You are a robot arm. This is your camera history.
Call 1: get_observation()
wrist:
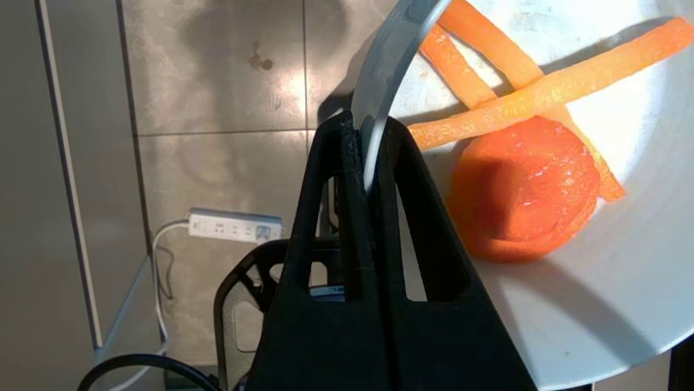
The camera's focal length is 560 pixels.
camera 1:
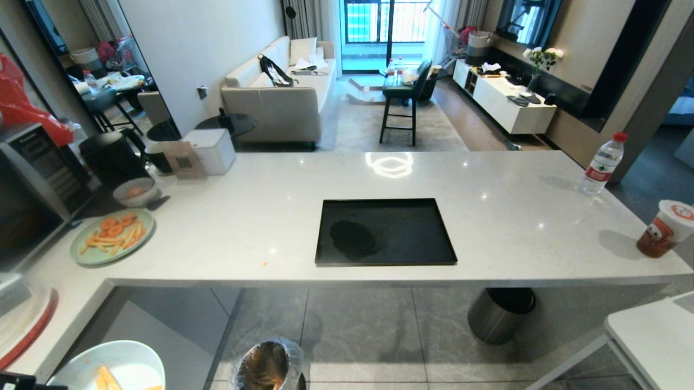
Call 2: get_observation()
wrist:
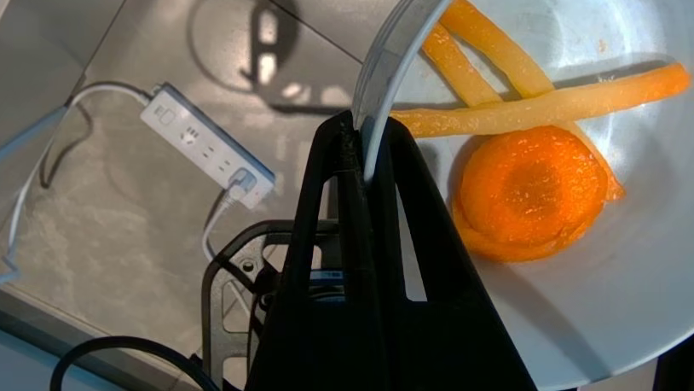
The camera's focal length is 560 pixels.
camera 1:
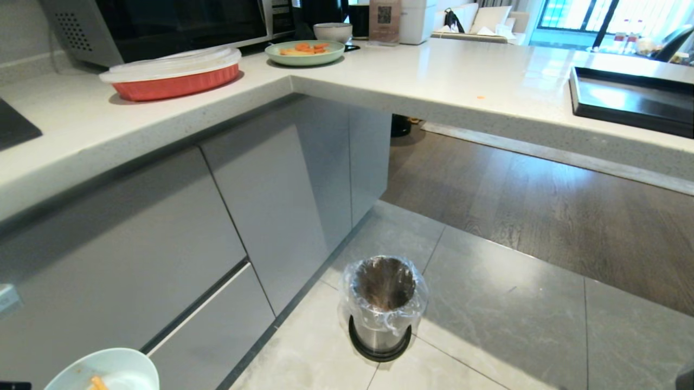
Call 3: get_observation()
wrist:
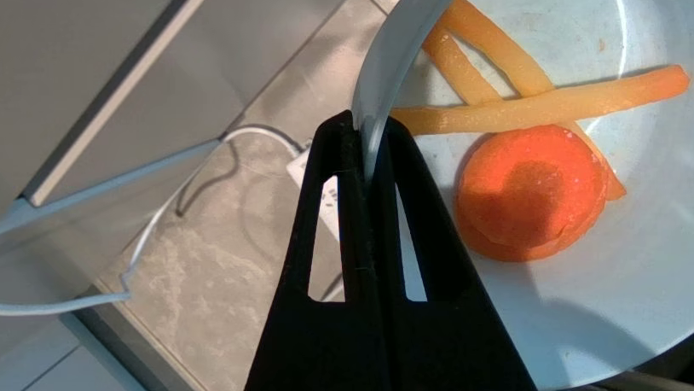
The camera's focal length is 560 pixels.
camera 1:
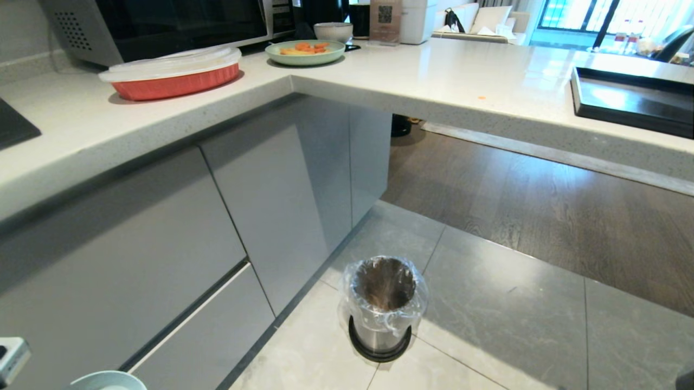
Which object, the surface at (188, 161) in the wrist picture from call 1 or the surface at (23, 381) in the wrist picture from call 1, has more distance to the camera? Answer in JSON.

{"answer": "surface at (188, 161) in the wrist picture from call 1"}

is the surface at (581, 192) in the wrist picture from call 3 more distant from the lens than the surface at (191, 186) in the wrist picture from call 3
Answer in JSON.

{"answer": false}

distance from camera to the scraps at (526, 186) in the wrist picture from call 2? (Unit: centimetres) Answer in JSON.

{"answer_cm": 21}

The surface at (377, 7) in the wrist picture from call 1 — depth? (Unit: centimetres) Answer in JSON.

{"answer_cm": 114}

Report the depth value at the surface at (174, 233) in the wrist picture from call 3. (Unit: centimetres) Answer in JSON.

{"answer_cm": 84}

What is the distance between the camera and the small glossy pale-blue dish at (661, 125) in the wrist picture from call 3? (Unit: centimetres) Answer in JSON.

{"answer_cm": 22}

